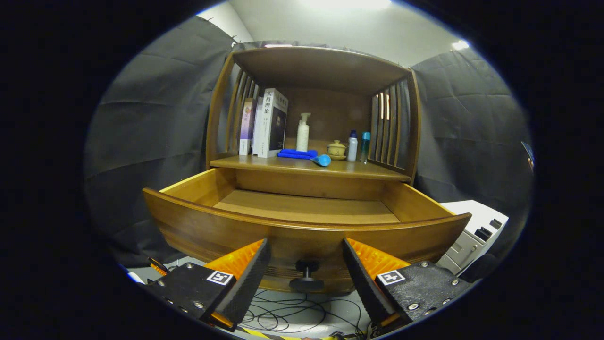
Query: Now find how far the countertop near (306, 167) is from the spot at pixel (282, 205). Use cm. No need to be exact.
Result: 13 cm
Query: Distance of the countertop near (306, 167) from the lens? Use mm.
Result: 357 mm
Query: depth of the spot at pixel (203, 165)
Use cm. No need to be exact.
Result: 85 cm
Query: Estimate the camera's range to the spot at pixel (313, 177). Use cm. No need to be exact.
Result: 45 cm
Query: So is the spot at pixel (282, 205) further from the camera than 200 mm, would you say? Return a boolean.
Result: True
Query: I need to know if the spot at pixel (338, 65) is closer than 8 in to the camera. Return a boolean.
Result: False
